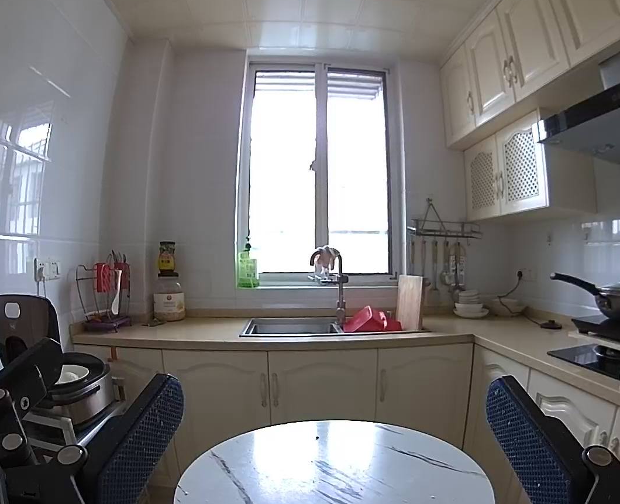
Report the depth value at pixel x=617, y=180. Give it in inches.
It's 42.8 in away.
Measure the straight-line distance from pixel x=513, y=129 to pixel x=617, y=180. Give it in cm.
Roughly 54.1 cm.
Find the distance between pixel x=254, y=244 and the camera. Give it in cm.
195.8 cm from the camera.
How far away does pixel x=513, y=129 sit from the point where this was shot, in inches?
55.9 in from the camera.
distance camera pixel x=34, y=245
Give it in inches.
I'd estimate 41.1 in.
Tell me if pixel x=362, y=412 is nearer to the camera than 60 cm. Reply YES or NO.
NO
